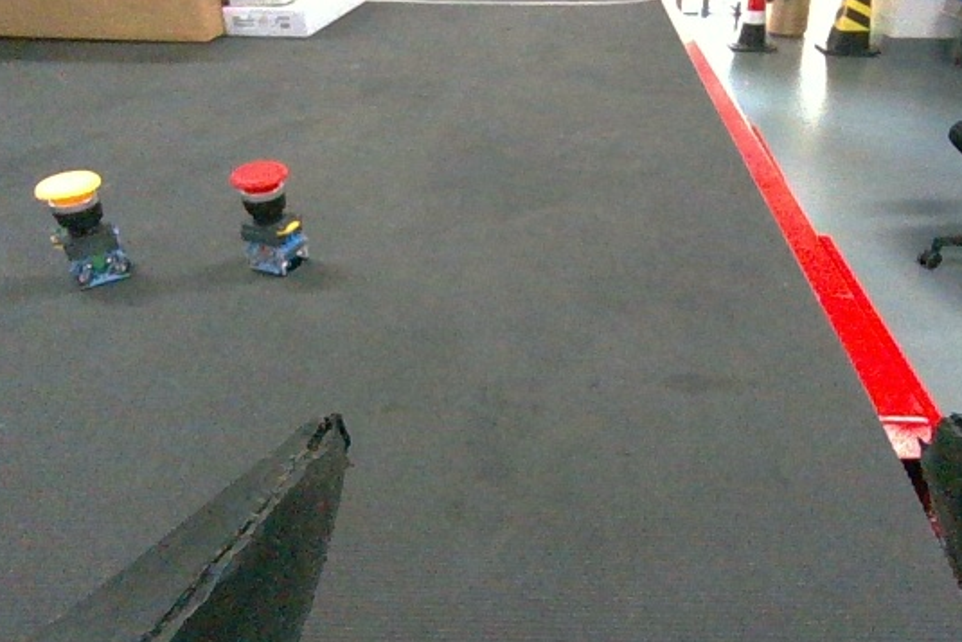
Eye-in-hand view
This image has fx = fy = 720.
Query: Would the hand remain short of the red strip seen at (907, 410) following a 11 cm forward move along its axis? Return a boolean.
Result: true
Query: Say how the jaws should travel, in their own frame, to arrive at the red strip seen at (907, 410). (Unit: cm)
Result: right 18.9 cm, down 21.2 cm, forward 25.3 cm
